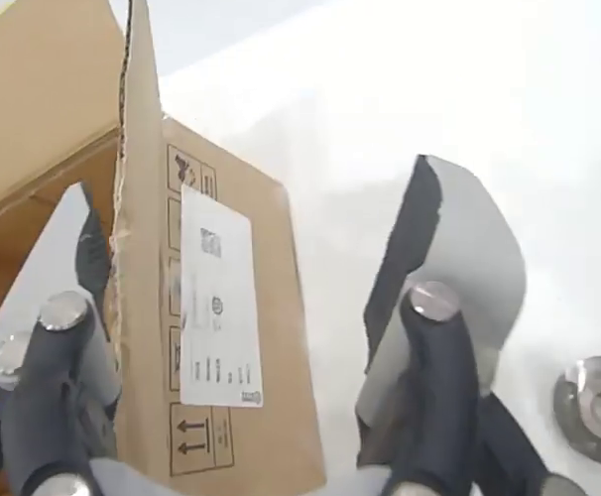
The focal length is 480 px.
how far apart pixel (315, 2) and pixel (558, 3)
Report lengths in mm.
1111 millimetres.
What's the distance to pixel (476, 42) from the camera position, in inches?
14.0 inches.
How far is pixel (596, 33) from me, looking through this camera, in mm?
314 millimetres.
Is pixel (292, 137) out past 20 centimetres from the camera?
Yes.
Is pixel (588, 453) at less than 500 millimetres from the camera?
Yes.
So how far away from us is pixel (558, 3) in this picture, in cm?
33.0 centimetres.
